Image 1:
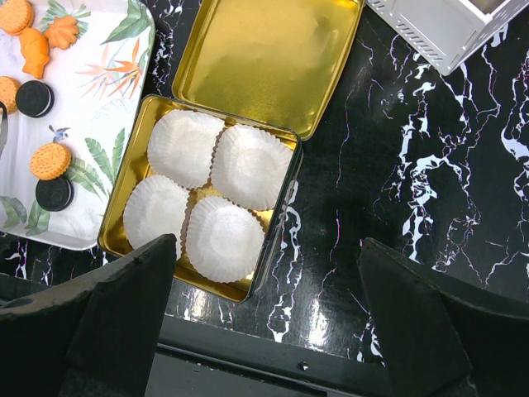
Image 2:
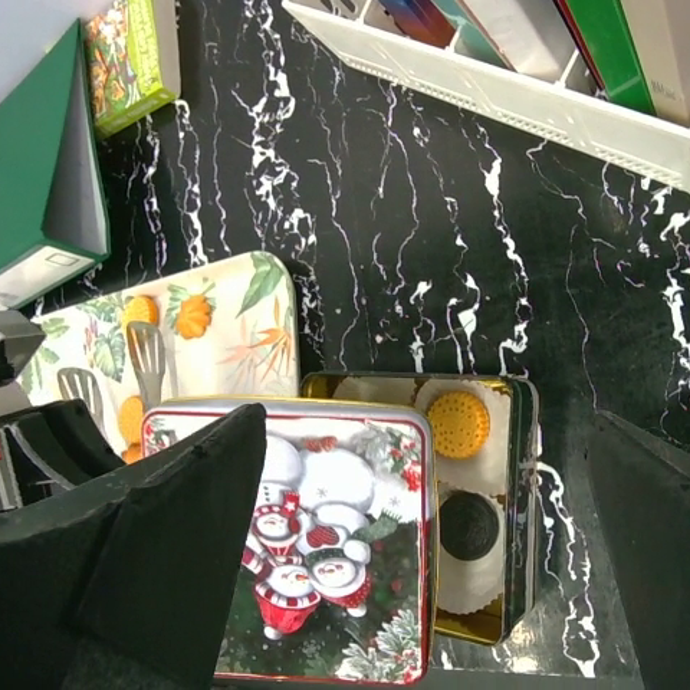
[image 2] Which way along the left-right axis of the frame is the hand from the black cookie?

left

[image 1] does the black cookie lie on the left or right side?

left

